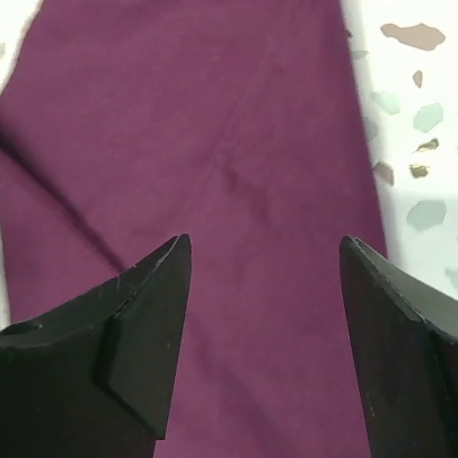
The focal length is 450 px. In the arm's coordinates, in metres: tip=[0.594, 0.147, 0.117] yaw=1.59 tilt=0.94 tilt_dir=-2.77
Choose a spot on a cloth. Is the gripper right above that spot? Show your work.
Cloth: at (177, 99)
Going straight down, the gripper lands at: (342, 225)
Offset right in the picture ~ -0.104 m
Offset up in the picture ~ 0.074 m
Picture right, in the arm's axes = (cos(yaw), sin(yaw)) = (cos(1.59), sin(1.59)) = (-0.019, 1.000)
Picture up, in the arm's axes = (-sin(yaw), cos(yaw)) = (-1.000, -0.019)
Move = offset right * picture right + offset up * picture up = -0.104 * (-0.019, 1.000) + 0.074 * (-1.000, -0.019) = (-0.072, -0.105) m
New position = tip + move = (0.594, 0.147) + (-0.072, -0.105) = (0.522, 0.042) m
Length of the move = sqrt((-0.072)**2 + (-0.105)**2) = 0.127 m
Lined up (within 0.02 m)? 0.127 >= 0.02, so no
